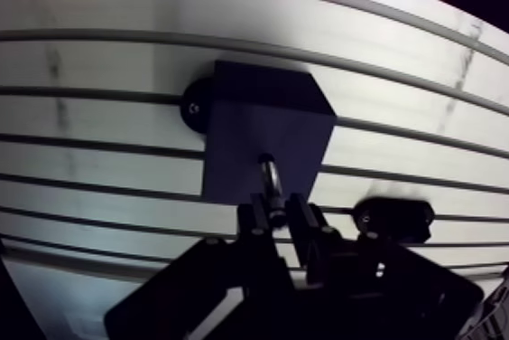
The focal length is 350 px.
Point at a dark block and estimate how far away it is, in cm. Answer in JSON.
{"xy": [271, 116], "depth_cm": 19.7}
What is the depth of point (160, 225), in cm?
35.2
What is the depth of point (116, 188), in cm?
33.0
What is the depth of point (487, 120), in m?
0.267
